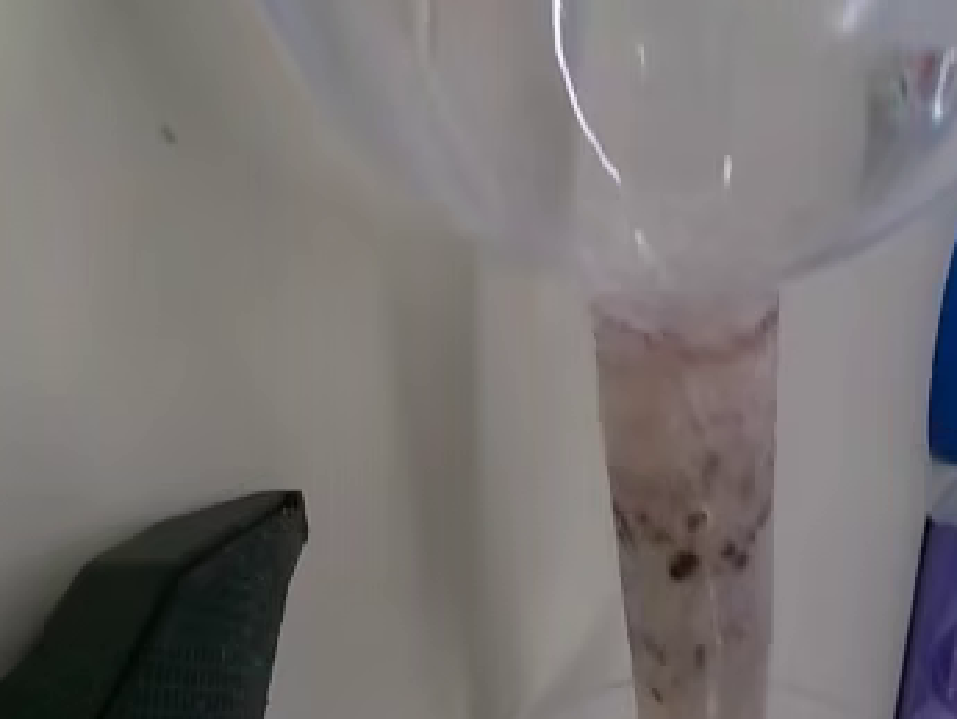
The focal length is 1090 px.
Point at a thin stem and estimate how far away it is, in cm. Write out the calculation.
Location: (689, 506)
Opposite edges: (620, 557), (769, 548)
Size in the image = √((769 - 620)² + (557 - 548)²) = 149 px
True size ≈ 1.4 cm
Depth = focal length · true size / size in the image = 1090 · 1.4 / 149 = 10.2 cm
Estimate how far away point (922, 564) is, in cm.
53.2
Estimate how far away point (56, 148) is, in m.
0.084
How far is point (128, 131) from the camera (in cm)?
8.9
